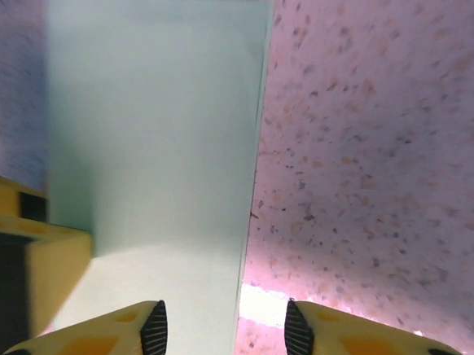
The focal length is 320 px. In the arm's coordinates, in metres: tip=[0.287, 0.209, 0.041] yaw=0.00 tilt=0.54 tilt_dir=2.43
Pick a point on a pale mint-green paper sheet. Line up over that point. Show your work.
Pale mint-green paper sheet: pixel (157, 81)
Spot straight below the gripper: (262, 277)
Gap right in the picture ≈ -0.045 m
Gap up in the picture ≈ 0.078 m
Picture right, in the arm's axes = (cos(yaw), sin(yaw)) = (cos(0.00), sin(0.00)) = (1.000, 0.000)
Picture up, in the arm's axes = (-sin(yaw), cos(yaw)) = (0.000, 1.000)
Move = gap right × picture right + gap up × picture up = -0.045 × (1.000, 0.000) + 0.078 × (0.000, 1.000) = (-0.045, 0.078) m
New position = tip + move = (0.287, 0.209) + (-0.045, 0.078) = (0.242, 0.287) m
Length of the move = √((-0.045)² + 0.078²) = 0.090 m
Lined up before the move (within 0.02 m)? 0.090 ≥ 0.02, so no
